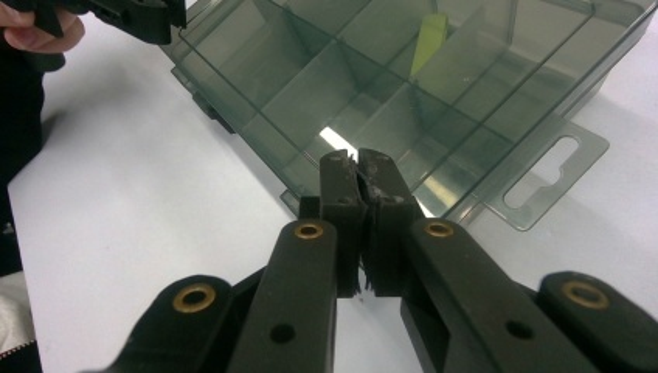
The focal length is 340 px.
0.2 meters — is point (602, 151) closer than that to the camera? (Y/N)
Y.
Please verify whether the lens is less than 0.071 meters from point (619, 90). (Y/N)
N.
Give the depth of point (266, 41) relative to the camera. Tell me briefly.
Approximately 0.193 meters.
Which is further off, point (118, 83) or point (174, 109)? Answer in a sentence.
I think point (118, 83).
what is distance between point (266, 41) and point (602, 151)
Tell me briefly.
Straight line: 0.167 meters.
